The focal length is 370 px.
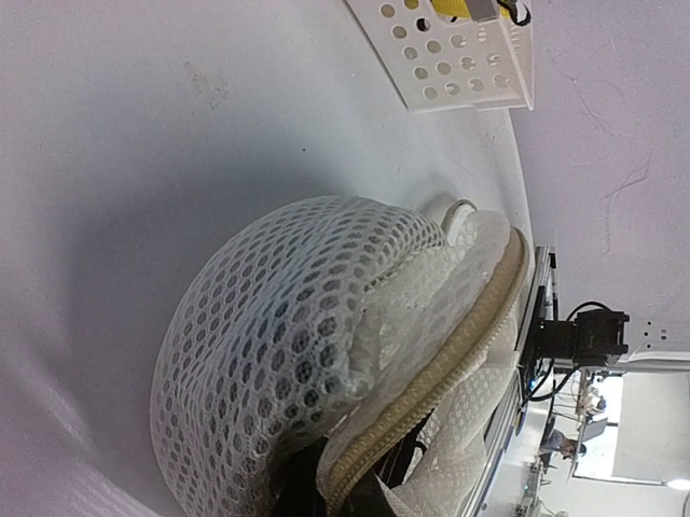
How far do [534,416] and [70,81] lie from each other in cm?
85.1

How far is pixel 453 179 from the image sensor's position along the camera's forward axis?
0.947 ft

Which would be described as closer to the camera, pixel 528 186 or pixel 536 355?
pixel 536 355

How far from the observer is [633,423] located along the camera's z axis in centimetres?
327.1

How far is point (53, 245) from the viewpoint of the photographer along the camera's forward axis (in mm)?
82

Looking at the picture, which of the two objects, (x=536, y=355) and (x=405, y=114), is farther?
(x=536, y=355)

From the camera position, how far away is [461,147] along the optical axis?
0.31 meters

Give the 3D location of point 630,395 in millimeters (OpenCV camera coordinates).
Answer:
(3822, 1860, 3468)

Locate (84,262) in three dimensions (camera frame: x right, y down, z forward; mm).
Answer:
(-72, 3, 89)

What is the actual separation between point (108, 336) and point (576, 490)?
5389 mm

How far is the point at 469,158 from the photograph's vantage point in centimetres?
32.5

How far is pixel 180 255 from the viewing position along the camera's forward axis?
11.4cm

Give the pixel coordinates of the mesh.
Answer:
[280, 355]

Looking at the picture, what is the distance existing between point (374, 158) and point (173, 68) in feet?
0.40

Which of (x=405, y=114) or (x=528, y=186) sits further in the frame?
(x=528, y=186)

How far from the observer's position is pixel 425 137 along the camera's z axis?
25.1 centimetres

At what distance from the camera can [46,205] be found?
8.0cm

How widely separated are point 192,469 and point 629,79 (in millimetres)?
636
